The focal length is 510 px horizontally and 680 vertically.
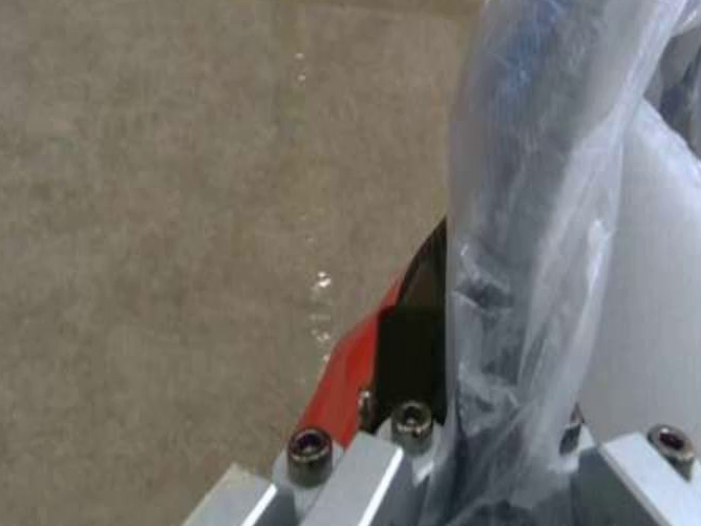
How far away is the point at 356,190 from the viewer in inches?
25.63

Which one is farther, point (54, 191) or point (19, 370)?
point (54, 191)

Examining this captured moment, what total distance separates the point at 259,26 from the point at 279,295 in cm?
35.0

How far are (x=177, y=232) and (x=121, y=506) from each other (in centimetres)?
22.6

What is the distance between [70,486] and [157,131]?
12.85 inches

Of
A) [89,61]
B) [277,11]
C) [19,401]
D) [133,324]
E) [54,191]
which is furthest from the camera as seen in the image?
[277,11]

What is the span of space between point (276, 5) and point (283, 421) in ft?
1.648

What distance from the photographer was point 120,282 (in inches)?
21.50

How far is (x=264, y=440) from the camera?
49.0 centimetres

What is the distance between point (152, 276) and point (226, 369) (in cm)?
11.2

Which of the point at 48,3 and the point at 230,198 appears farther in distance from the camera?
the point at 48,3

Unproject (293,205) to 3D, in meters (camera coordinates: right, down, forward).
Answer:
(-0.067, -0.051, 0.625)

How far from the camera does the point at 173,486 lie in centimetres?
46.1

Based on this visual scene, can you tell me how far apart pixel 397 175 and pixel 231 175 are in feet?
0.677

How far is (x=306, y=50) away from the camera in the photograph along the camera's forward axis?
0.758m

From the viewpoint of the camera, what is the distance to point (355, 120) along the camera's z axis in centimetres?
70.8

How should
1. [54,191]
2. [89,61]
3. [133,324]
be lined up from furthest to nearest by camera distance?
1. [89,61]
2. [54,191]
3. [133,324]

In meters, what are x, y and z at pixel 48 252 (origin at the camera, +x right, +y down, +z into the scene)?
(-0.305, -0.007, 0.551)

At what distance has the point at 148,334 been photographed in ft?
1.722

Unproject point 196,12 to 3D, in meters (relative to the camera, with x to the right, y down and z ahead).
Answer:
(-0.215, -0.265, 0.758)

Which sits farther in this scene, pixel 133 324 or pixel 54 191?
pixel 54 191

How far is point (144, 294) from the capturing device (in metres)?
0.543

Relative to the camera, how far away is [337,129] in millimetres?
694
